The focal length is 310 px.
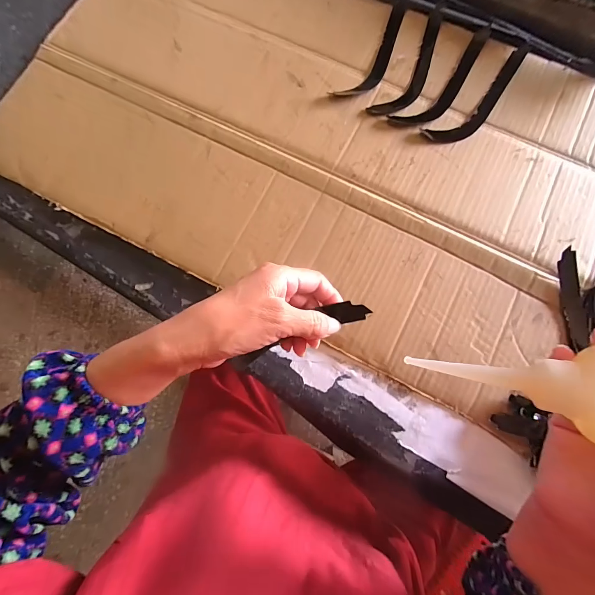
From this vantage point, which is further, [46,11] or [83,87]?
[46,11]

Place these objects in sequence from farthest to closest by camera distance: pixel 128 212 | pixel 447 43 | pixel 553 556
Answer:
pixel 447 43 > pixel 128 212 > pixel 553 556

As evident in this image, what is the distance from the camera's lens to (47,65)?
429 mm

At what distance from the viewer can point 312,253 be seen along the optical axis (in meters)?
0.37

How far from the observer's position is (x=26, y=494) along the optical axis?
0.21m

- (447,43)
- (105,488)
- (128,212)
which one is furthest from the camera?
(105,488)

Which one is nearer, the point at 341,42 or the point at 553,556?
the point at 553,556

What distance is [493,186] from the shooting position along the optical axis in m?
0.39

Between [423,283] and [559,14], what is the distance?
1.362 ft

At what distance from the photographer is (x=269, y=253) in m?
0.37

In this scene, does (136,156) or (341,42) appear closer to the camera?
(136,156)

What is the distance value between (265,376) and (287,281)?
0.541 ft

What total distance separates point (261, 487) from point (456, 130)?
49.1 cm

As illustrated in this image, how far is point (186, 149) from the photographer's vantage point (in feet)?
1.32

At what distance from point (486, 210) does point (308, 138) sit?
0.24m

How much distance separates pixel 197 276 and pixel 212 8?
408 millimetres

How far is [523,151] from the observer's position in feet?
1.32

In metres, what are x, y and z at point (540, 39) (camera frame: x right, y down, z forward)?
(0.339, -0.359, 0.436)

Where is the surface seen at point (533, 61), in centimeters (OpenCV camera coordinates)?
(32.8, -32.7, 43.5)

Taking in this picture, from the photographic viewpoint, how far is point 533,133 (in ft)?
1.35

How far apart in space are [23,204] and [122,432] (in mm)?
366

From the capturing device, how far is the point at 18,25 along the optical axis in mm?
461

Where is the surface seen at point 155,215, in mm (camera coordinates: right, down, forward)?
(-174, -100, 385)
